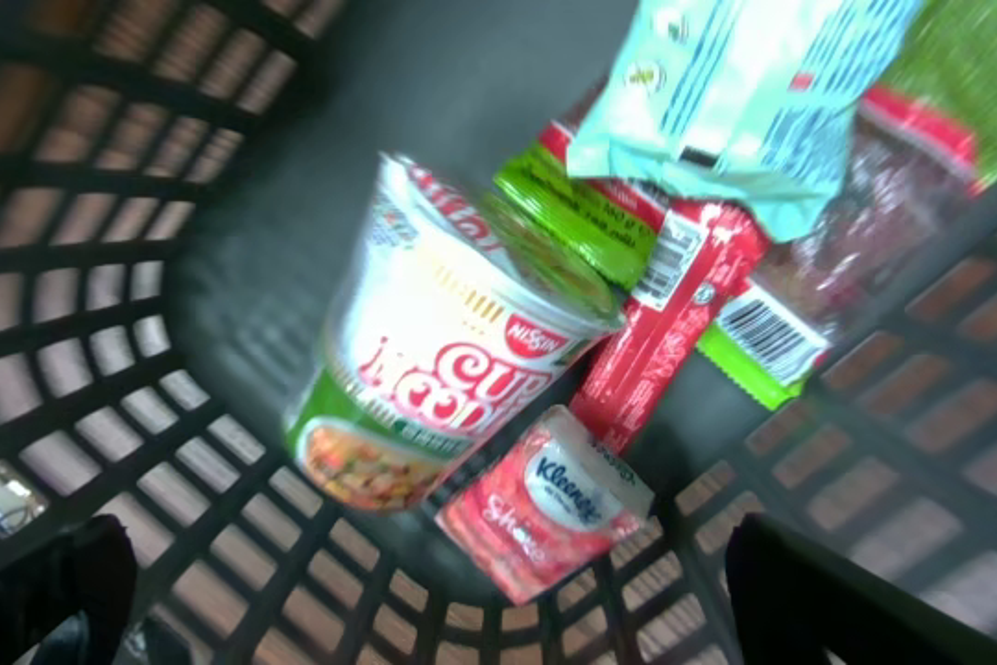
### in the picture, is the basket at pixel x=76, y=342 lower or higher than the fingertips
higher

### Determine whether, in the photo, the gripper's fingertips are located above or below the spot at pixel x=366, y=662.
above

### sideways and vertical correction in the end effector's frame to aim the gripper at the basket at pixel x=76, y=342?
left 140 millimetres, then down 34 millimetres

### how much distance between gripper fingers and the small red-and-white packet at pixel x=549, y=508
143 millimetres

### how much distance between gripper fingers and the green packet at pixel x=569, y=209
157 millimetres

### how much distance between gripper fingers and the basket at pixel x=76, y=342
200 millimetres

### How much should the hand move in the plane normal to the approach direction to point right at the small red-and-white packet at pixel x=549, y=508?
right 45 millimetres, then down 87 millimetres

